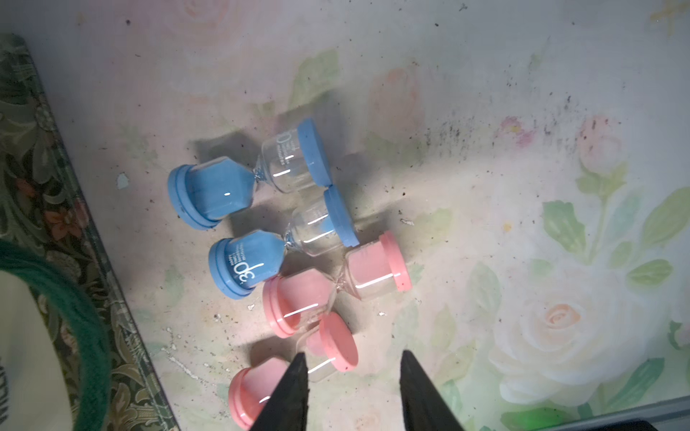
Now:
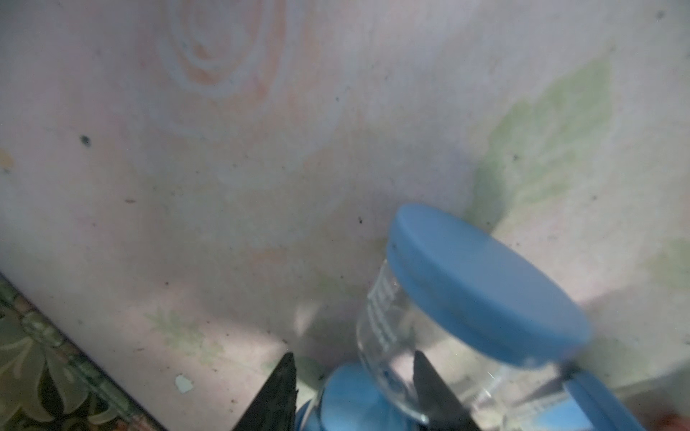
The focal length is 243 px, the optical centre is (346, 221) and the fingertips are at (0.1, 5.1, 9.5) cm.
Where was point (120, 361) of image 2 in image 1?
[86, 155]
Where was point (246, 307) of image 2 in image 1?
[179, 130]
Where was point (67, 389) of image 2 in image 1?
[38, 168]
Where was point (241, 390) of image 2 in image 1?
[159, 192]
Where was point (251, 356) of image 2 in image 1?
[173, 164]
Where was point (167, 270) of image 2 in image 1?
[142, 97]
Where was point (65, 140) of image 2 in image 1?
[117, 19]
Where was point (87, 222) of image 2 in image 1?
[108, 60]
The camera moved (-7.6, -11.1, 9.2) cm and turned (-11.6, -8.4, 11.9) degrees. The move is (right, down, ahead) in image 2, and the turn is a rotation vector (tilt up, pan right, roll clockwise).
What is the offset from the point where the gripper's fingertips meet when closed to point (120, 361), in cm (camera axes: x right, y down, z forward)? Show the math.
Match in image 1: (86, 155)
Lens distortion: small
Without the rotation = (86, 155) rotated by (11.6, 8.4, -11.9) degrees = (130, 161)
Disparity in y = 161 - 361 = -200 px
Pixels from centre = 161 - 221 = -60 px
Depth = (focal length * move down - pixels from centre * move ahead) / disparity = (243 * (-11.1) - (-60) * 9.2) / (-200) = (-2697.3 - (-552)) / (-200) = -2145.3 / (-200) = 10.7 cm
Right of the camera ~ -10.0 cm
Down from the camera ~ 5.7 cm
Offset = (right, down, depth) - fingertips = (-10.0, 5.7, 10.7) - (0.1, 5.1, 9.5) = (-10.1, 0.6, 1.2) cm
Between the fingers? no
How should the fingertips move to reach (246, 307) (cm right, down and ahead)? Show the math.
Match in image 1: (179, 130)
Lens distortion: small, but non-square pixels can throw off triangulation
Depth by eye ~ 9.8 cm
Right of the camera ~ -4.1 cm
Down from the camera ~ 3.3 cm
Offset = (right, down, depth) - fingertips = (-4.1, 3.3, 9.8) - (0.1, 5.1, 9.5) = (-4.2, -1.8, 0.3) cm
Between the fingers? maybe
